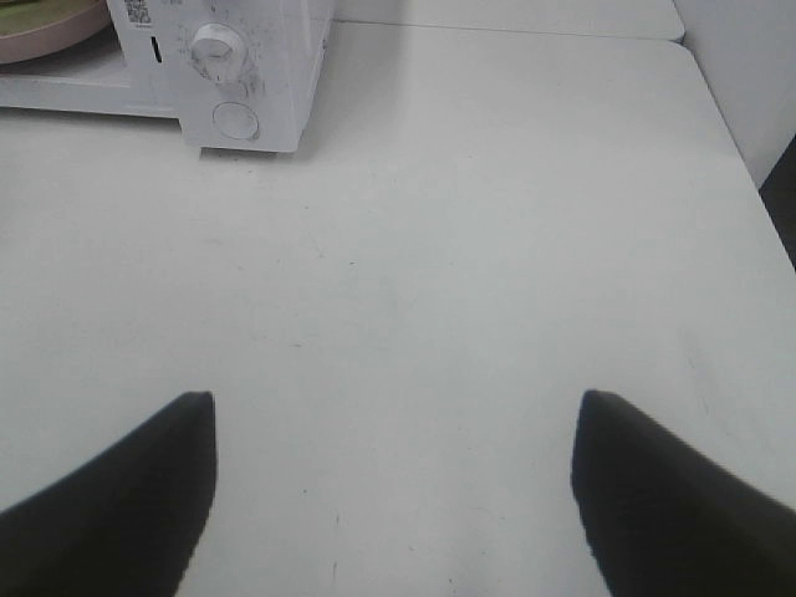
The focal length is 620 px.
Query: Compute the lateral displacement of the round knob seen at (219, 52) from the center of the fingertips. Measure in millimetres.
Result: 115 mm left.
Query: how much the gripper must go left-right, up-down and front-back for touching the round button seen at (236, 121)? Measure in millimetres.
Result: 119 mm left; 10 mm up; 407 mm forward.
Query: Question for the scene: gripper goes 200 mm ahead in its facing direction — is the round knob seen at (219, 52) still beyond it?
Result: Yep.
